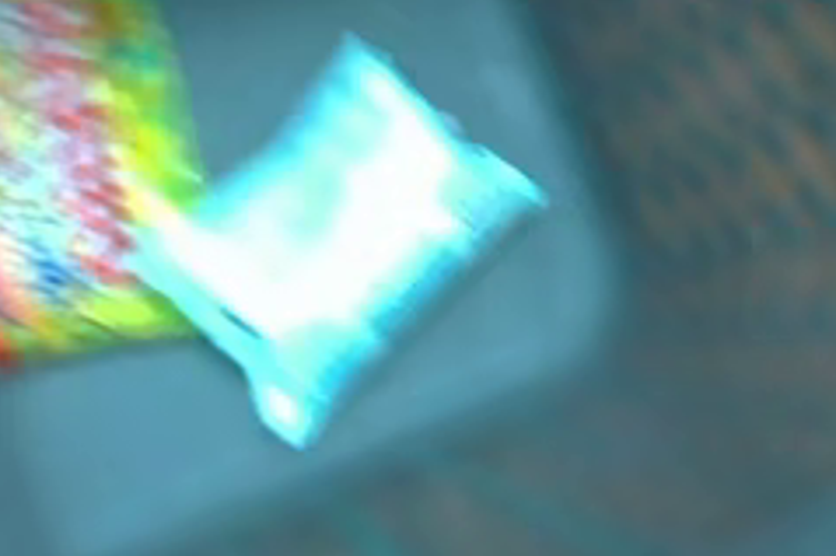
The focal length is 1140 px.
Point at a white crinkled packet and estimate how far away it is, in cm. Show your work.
Position in the image: (355, 218)
Edge pixels: (221, 346), (442, 117)
Size in the image = √((442 - 221)² + (346 - 117)²) = 318 px
Physical size ≈ 12.1 cm
Depth = focal length · physical size / size in the image = 1140 · 12.1 / 318 = 43.4 cm
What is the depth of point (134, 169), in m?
0.40
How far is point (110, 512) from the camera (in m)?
0.38
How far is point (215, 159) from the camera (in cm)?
41.9
